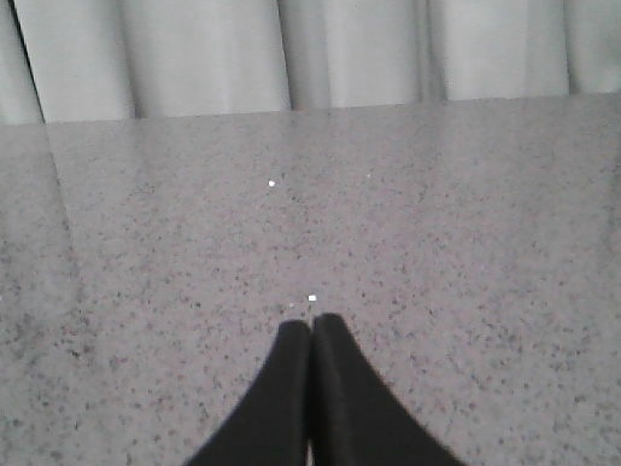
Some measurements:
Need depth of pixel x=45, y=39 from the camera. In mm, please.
Approximately 591 millimetres.
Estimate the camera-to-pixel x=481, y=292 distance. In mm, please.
295 millimetres, roughly.
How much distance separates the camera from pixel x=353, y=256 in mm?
Its depth is about 335 millimetres.
